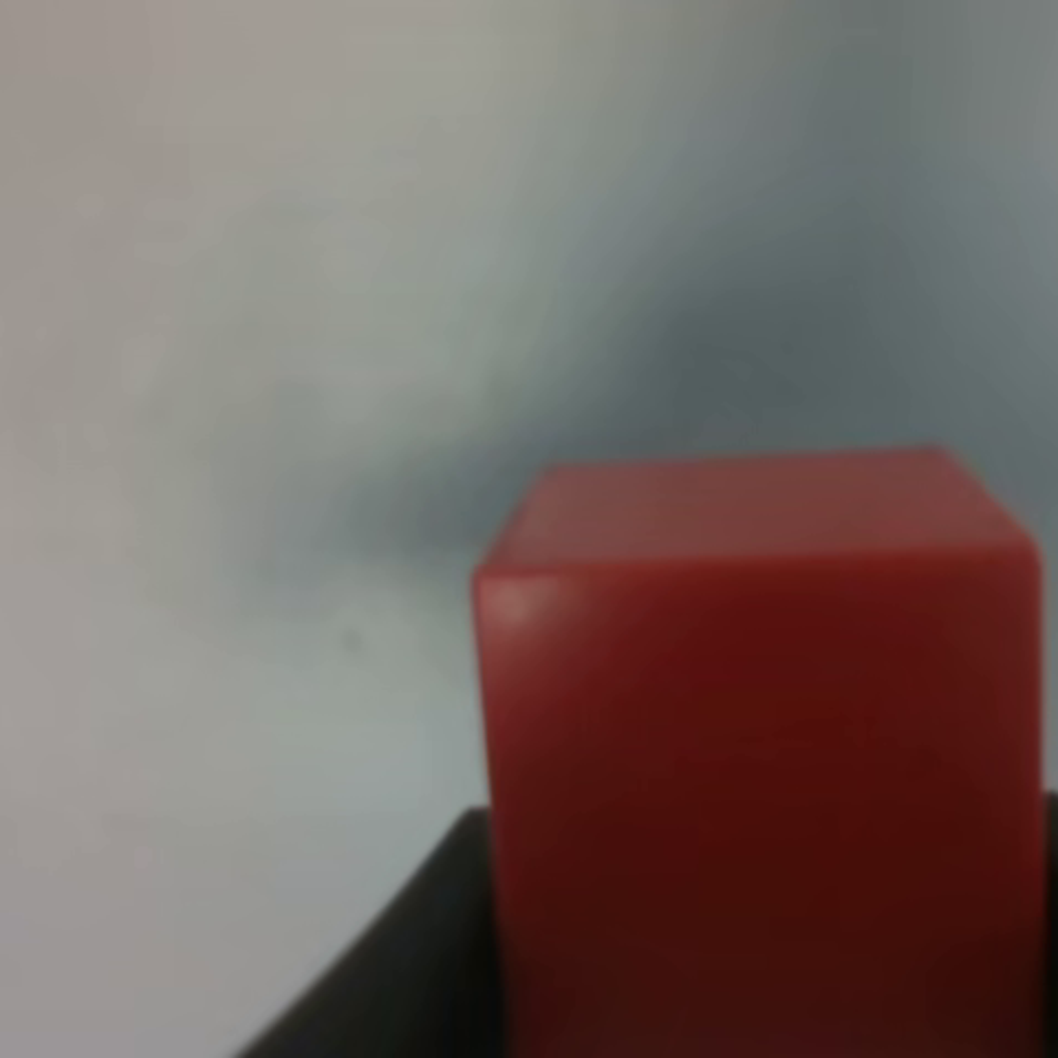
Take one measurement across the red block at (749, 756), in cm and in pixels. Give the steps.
Actual size ≈ 4.0 cm
Edges: (490, 761), (1039, 752)
Size in the image = √((1039 - 490)² + (761 - 752)²) = 549 px
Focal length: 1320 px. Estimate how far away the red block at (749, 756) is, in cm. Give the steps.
Depth = focal length · actual size / size in the image = 1320 · 4.0 / 549 = 9.6 cm
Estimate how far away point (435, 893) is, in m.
0.099
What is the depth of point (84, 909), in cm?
20.0
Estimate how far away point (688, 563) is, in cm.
9.3
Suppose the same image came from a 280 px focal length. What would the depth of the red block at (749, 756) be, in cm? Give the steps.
Depth = focal length · actual size / size in the image = 280 · 4.0 / 549 = 2.0 cm
